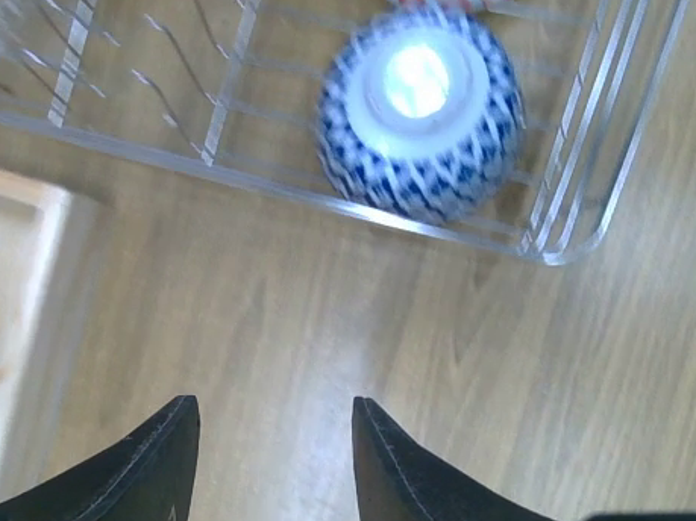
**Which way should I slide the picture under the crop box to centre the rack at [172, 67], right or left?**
right

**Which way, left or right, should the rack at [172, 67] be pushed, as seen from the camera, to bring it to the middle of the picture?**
right

